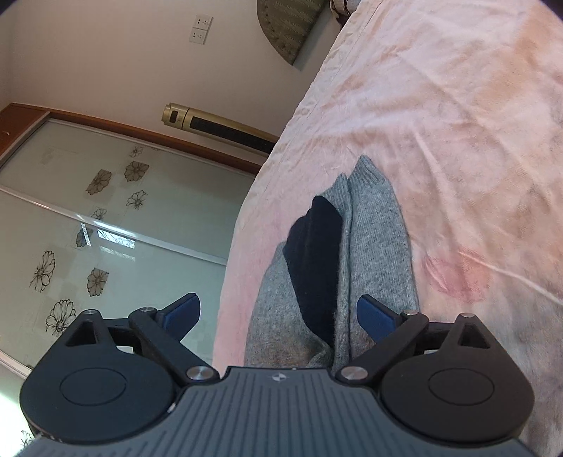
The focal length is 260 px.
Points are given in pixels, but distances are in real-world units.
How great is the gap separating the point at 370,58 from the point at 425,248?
0.911 ft

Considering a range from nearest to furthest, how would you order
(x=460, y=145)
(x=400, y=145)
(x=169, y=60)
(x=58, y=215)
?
(x=460, y=145) < (x=400, y=145) < (x=58, y=215) < (x=169, y=60)

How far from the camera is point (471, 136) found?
116 millimetres

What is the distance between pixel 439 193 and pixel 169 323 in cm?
16.2

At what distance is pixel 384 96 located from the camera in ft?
0.737

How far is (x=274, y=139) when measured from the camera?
130.0 cm

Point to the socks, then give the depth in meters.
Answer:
(373, 246), 0.169 meters

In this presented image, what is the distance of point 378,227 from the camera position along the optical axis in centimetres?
17.6

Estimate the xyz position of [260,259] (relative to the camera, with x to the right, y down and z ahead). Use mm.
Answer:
(-33, 46, 503)

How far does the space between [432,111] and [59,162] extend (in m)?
1.688

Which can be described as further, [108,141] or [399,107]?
[108,141]

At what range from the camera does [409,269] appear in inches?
5.68

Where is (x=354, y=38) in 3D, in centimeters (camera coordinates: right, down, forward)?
(13.2, -34.1, 34.4)

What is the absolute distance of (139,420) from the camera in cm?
3.8

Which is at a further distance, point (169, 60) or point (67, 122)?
point (67, 122)

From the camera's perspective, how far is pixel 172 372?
0.192ft

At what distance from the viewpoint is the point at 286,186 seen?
483 millimetres

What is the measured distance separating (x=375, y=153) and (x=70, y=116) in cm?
194.6
